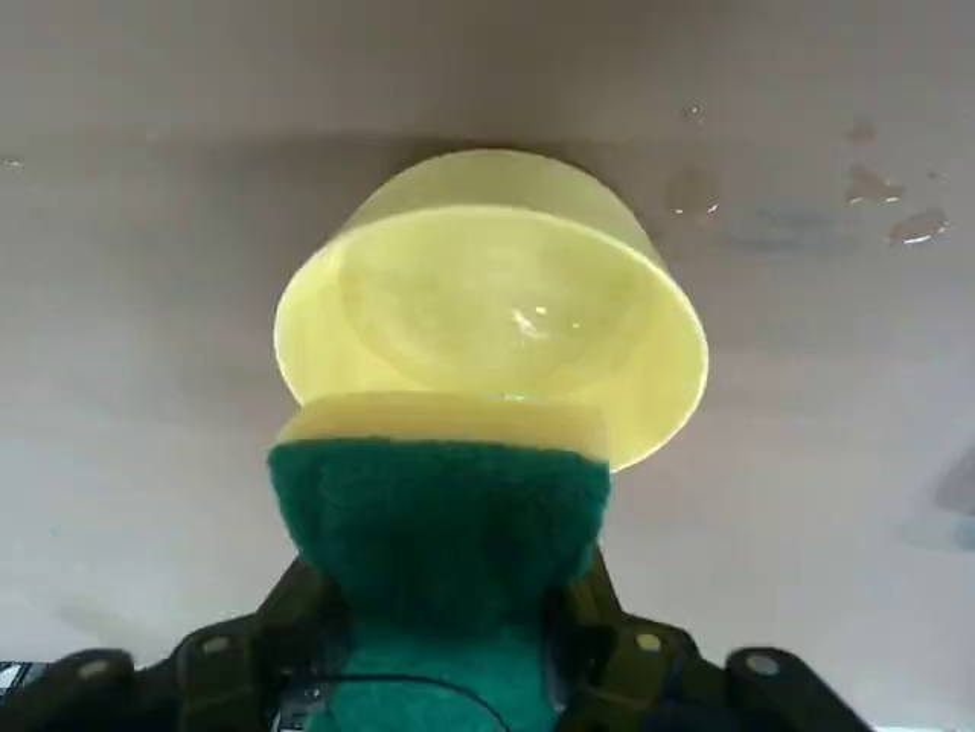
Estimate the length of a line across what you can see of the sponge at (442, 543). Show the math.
True span: about 6.0 cm
Edges: (278, 504), (576, 575)
Apparent span = sqrt((576 - 278)^2 + (575 - 504)^2) = 306 px
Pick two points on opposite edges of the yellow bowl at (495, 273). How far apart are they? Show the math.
True span: about 9.4 cm
Edges: (313, 257), (704, 339)
Apparent span = sqrt((704 - 313)^2 + (339 - 257)^2) = 400 px
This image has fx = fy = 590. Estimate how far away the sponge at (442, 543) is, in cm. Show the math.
Distance = focal length * true span / apparent span = 590 * 6.0 / 306 = 11.6 cm
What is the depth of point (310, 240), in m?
0.19
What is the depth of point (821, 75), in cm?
14.0
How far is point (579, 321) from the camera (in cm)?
19.3
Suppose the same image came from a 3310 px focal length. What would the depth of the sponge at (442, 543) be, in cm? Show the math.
Distance = focal length * true span / apparent span = 3310 * 6.0 / 306 = 64.9 cm
